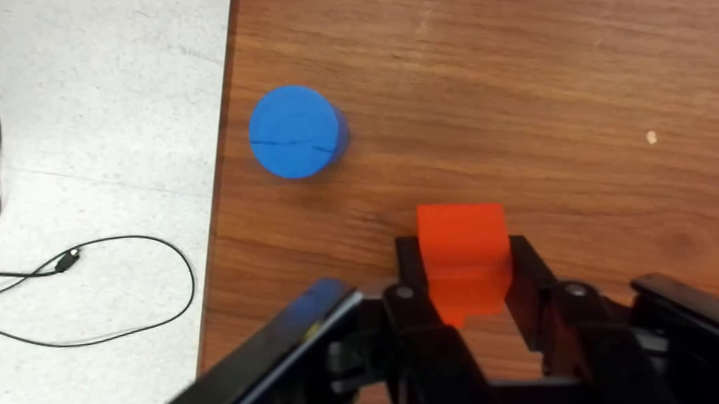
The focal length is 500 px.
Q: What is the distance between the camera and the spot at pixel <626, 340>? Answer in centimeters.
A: 9.6 cm.
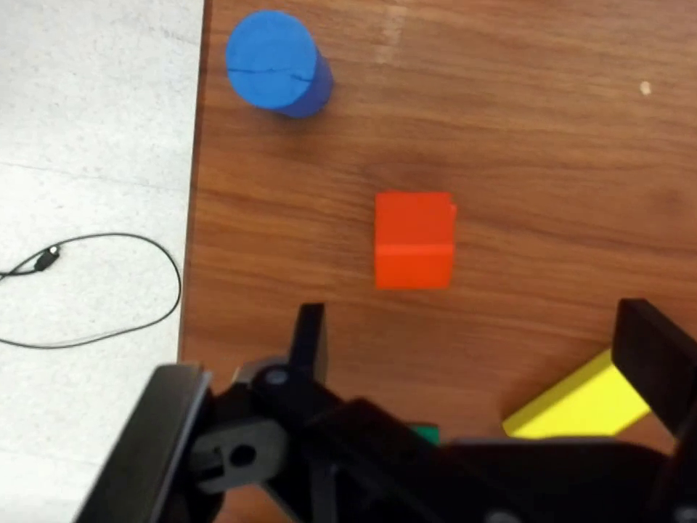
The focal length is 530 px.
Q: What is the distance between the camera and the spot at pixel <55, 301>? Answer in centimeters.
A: 110.4 cm.
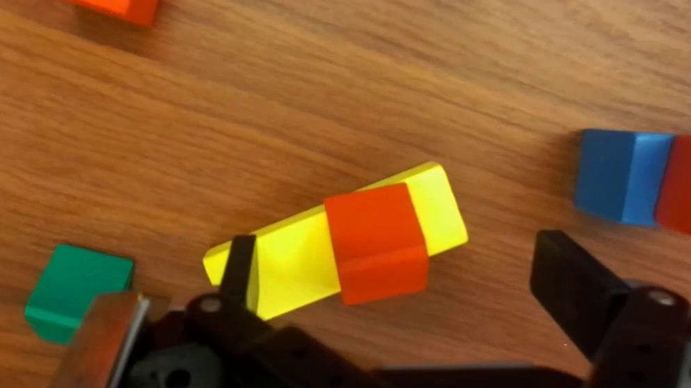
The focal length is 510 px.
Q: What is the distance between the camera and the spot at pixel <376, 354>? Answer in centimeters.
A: 21.0 cm.
